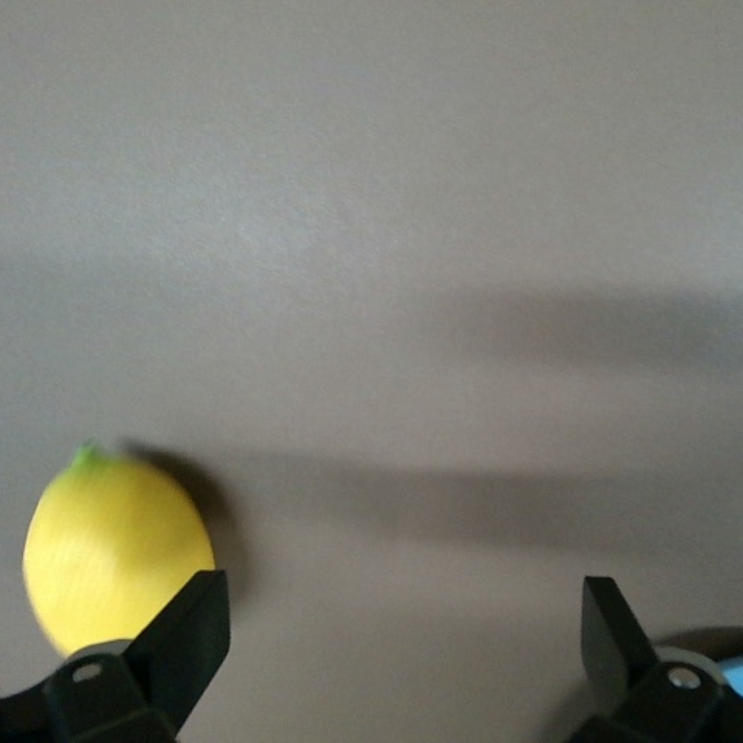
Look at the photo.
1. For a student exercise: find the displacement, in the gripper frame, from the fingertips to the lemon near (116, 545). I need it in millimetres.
91 left; 9 up; 21 forward
